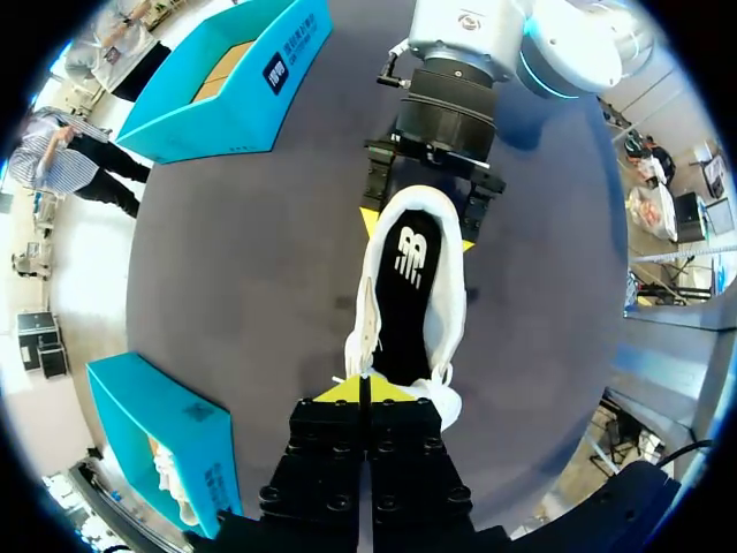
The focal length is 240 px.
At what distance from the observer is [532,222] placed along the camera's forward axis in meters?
0.27

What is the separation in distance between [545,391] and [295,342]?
1.208 feet

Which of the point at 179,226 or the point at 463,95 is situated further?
the point at 179,226

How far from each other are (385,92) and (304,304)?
0.33 metres

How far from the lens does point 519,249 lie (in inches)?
10.68

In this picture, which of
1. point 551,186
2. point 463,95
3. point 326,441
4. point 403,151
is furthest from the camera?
point 551,186

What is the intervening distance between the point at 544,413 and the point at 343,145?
49.6 centimetres

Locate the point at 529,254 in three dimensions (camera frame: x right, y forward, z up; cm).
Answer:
(21.5, 27.0, 3.7)

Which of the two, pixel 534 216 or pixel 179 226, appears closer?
pixel 534 216

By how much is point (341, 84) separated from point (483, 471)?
2.175 ft

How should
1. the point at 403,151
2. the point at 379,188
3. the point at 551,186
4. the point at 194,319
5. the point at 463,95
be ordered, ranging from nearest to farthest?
1. the point at 463,95
2. the point at 403,151
3. the point at 379,188
4. the point at 551,186
5. the point at 194,319

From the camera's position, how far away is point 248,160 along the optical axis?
306mm

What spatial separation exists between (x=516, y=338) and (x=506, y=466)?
0.23 meters

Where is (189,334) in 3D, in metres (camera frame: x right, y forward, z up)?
(-0.287, 0.313, -0.085)

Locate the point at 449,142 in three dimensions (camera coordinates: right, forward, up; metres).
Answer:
(0.047, 0.116, 0.079)

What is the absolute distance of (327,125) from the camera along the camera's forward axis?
29.6 cm

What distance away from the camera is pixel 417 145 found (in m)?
0.19

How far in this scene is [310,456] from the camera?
0.204 ft

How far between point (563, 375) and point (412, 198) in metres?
0.34

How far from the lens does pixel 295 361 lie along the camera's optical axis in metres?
0.30

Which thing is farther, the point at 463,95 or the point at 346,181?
the point at 346,181

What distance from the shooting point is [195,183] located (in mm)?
316

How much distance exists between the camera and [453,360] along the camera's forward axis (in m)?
0.28
